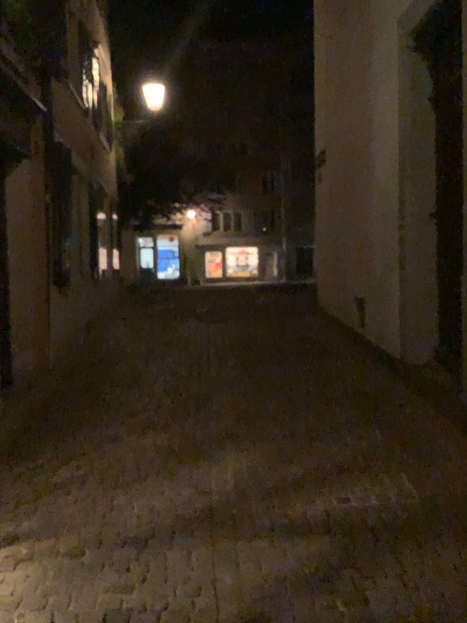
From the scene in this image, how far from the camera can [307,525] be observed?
10.7 feet

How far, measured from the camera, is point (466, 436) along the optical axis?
4.33 metres

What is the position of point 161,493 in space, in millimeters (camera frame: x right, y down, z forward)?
(-381, 966, 3668)

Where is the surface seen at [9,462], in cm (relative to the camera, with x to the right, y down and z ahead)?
(-133, 89, 409)

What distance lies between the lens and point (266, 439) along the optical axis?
178 inches

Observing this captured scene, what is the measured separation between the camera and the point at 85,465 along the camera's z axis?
4057 mm

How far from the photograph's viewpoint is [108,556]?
2971 mm

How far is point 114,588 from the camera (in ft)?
8.94

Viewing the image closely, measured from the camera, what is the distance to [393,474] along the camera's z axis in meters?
3.81

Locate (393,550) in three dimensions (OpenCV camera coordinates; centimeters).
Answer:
(68, 102, 296)

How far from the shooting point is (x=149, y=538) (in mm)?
3162

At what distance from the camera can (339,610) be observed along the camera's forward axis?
254cm
